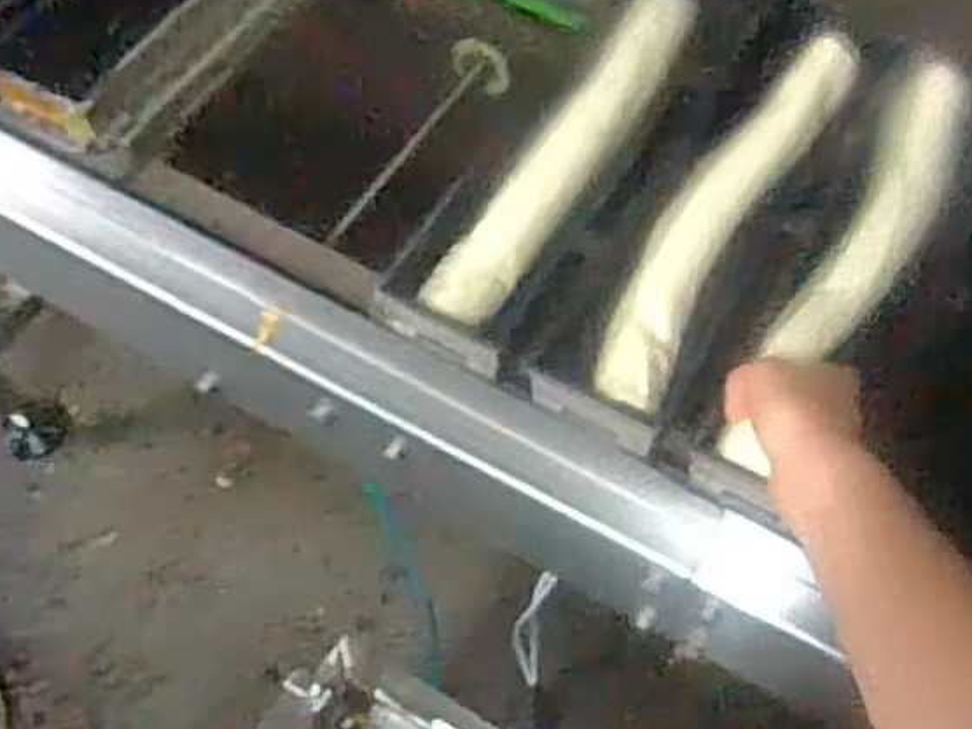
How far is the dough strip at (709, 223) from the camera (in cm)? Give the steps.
Edge pixels: (830, 33), (604, 397)
Real span ≈ 29.0 cm
Span in the image = √((830 - 604)² + (397 - 33)²) = 428 px
Focal length ≈ 1040 px
Depth = focal length · real span / span in the image = 1040 · 29.0 / 428 = 70.5 cm
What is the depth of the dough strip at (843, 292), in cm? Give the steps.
Edge pixels: (961, 68), (749, 470)
Real span ≈ 29.5 cm
Span in the image = √((961 - 749)² + (470 - 68)²) = 454 px
Depth = focal length · real span / span in the image = 1040 · 29.5 / 454 = 67.6 cm
